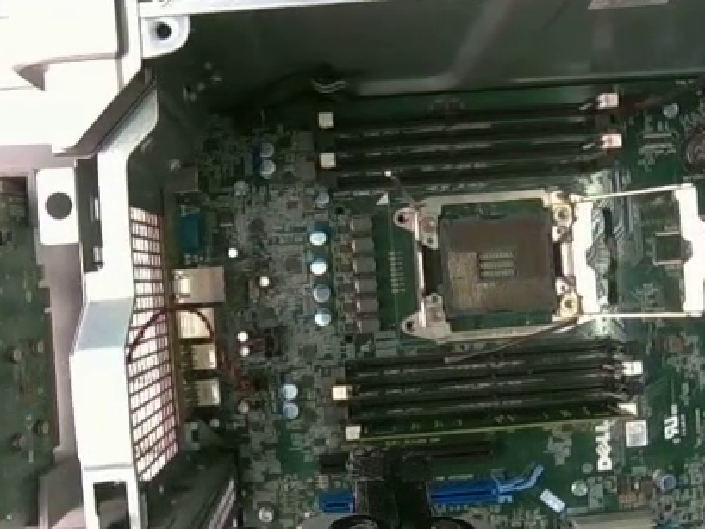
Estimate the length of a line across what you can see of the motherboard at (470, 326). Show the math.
Real size ≈ 22.2 cm
Edges: (460, 96), (479, 521)
Size in the image = √((479 - 460)² + (521 - 96)²) = 425 px
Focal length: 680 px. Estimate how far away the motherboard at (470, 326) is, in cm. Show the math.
Depth = focal length · real size / size in the image = 680 · 22.2 / 425 = 35.5 cm
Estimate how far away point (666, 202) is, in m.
0.35
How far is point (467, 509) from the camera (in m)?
0.35
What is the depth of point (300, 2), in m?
0.20
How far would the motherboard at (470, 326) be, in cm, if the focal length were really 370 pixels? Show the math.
Depth = focal length · real size / size in the image = 370 · 22.2 / 425 = 19.3 cm
